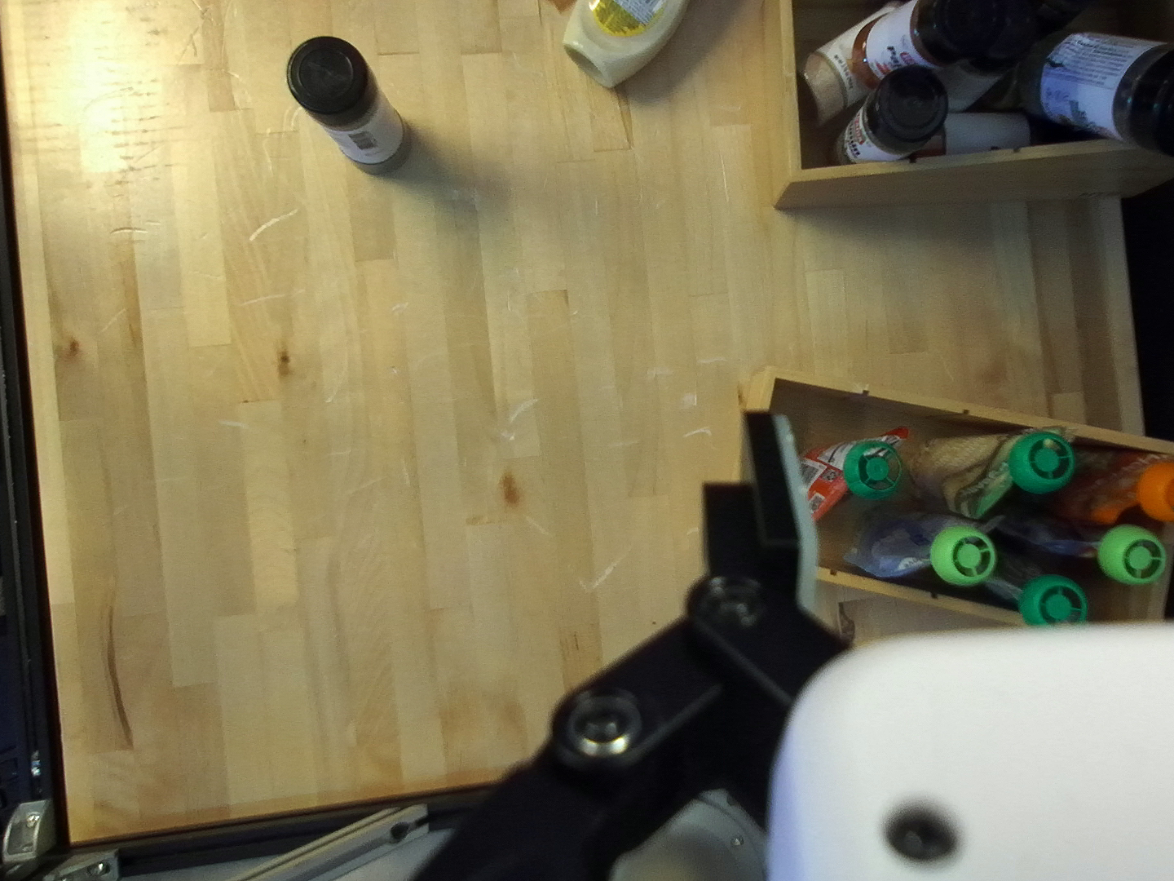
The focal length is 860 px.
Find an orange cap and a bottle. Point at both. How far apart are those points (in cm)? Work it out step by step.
Orange cap: pixel (1172, 488), depth ≈ 45.0 cm
Bottle: pixel (330, 74), depth ≈ 47.8 cm
Gap across the image ≈ 50.9 cm
Depth gap = 47.8 - 45.0 = 2.8 cm
Total distance = √(gap across the image² + depth gap²) = √(50.9² + 2.8²) = 51.0 cm
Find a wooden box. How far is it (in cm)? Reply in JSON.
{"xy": [840, 411], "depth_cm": 60.5}
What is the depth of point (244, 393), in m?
0.576
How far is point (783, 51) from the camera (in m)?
0.547
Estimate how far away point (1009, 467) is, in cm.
45.7
